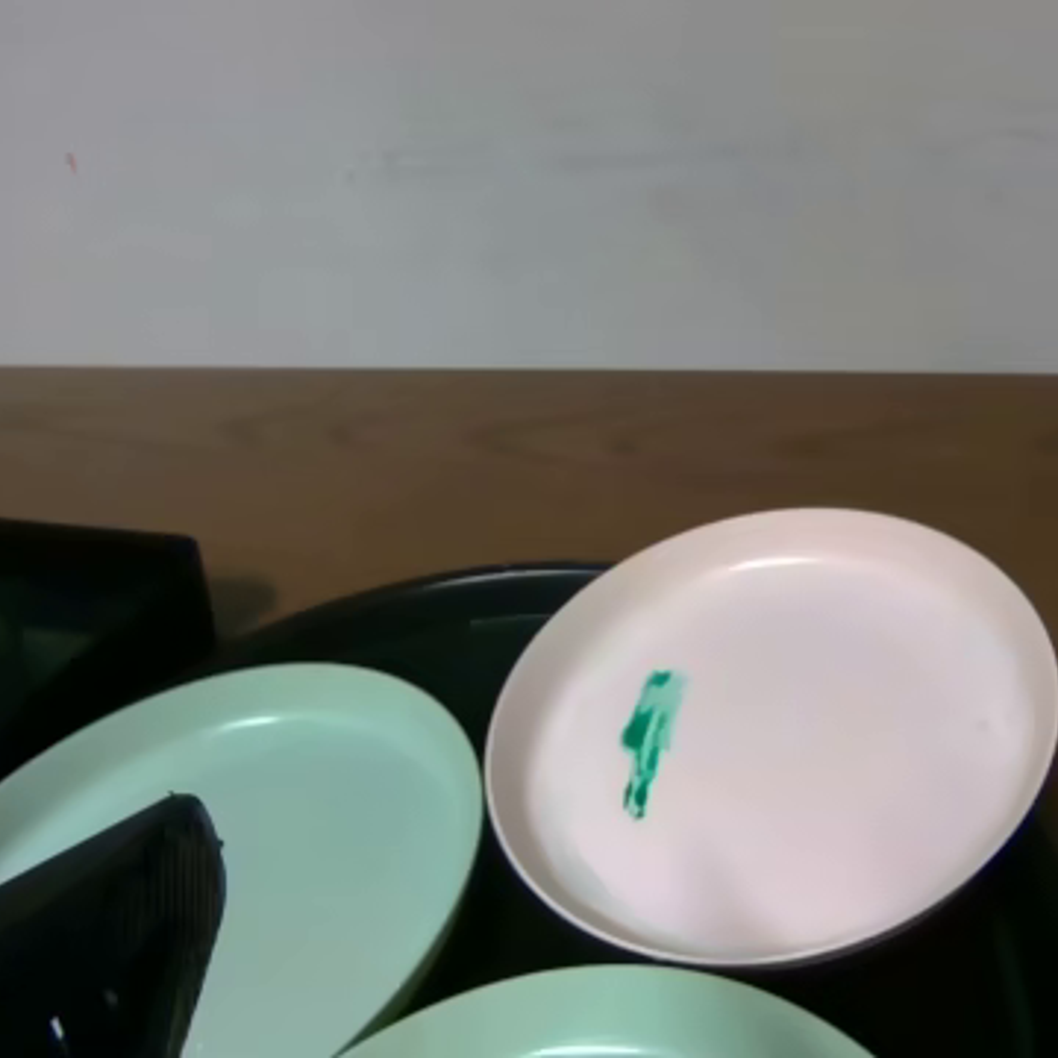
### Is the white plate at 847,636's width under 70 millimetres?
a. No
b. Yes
a

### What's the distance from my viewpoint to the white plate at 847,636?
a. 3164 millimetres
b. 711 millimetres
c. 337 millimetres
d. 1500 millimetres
c

